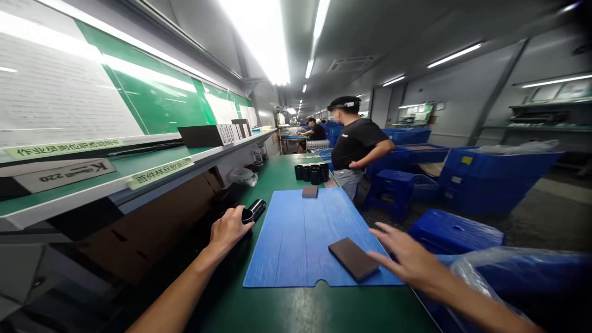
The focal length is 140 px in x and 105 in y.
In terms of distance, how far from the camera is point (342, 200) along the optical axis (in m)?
0.650

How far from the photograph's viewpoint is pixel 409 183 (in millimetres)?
1555

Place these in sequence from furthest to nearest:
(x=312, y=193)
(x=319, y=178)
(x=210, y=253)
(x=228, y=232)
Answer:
1. (x=319, y=178)
2. (x=312, y=193)
3. (x=228, y=232)
4. (x=210, y=253)

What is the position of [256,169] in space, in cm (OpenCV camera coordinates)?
(-29.8, 3.7, 113.9)

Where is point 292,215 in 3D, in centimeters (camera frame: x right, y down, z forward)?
(-0.5, 26.0, 57.3)

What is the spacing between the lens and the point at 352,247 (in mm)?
387

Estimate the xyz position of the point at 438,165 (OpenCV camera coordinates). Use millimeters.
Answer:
(2862, -15, 2833)

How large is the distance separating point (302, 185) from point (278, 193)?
0.540 ft

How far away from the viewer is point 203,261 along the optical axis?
0.282 meters

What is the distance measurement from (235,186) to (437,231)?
3.949ft

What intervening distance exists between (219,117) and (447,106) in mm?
6820

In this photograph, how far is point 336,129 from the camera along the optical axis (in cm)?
506.5

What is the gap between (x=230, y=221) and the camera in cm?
36.6

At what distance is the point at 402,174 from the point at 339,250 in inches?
63.75

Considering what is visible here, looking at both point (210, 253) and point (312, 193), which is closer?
point (210, 253)

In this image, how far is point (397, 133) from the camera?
2.655m

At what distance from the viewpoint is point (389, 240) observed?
307mm

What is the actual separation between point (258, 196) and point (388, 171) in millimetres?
1573

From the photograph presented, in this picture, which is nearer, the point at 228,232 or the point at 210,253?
the point at 210,253

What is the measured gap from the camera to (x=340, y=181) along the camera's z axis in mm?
1283

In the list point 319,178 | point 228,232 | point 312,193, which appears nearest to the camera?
point 228,232

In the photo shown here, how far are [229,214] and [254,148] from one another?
106.6cm
